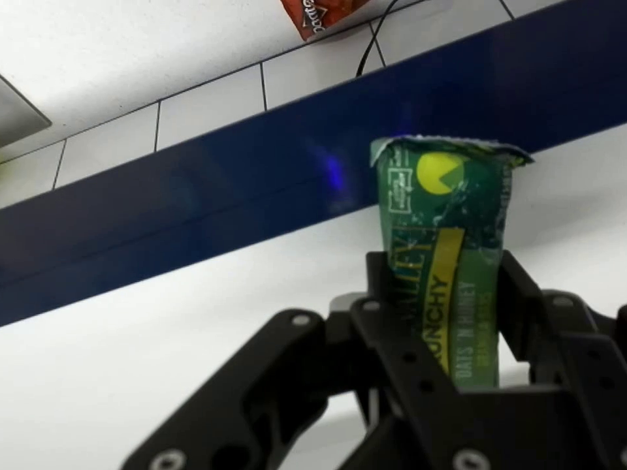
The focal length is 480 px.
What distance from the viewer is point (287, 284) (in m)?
0.204

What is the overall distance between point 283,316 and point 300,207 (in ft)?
0.220

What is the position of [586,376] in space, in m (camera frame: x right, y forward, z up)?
(0.051, 0.085, -0.026)

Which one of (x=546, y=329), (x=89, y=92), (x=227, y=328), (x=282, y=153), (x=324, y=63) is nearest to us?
(x=546, y=329)

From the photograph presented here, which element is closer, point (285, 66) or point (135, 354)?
point (135, 354)

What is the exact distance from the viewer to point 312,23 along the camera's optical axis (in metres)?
0.743

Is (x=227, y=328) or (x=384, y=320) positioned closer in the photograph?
(x=384, y=320)

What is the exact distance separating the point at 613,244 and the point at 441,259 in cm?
12.6

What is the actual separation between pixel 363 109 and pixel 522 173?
7.1cm

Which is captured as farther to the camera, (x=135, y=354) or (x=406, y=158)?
(x=135, y=354)

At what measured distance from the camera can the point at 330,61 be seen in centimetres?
79.3

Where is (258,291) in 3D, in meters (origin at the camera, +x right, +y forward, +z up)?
(-0.023, 0.206, -0.024)

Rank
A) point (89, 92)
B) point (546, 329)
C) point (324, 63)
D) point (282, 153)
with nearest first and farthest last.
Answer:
1. point (546, 329)
2. point (282, 153)
3. point (324, 63)
4. point (89, 92)

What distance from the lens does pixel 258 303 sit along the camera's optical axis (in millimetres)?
213

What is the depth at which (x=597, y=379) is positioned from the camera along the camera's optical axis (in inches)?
3.31

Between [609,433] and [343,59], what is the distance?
2.561 feet

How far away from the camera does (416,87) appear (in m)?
0.195

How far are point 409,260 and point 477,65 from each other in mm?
98

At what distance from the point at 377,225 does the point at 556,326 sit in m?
0.083

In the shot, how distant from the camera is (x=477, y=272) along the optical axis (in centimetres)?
14.0

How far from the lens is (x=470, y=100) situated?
0.594 ft

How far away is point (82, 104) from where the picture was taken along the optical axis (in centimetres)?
88.7

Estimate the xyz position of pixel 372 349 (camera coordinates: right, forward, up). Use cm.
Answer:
(1.3, 10.2, -2.5)
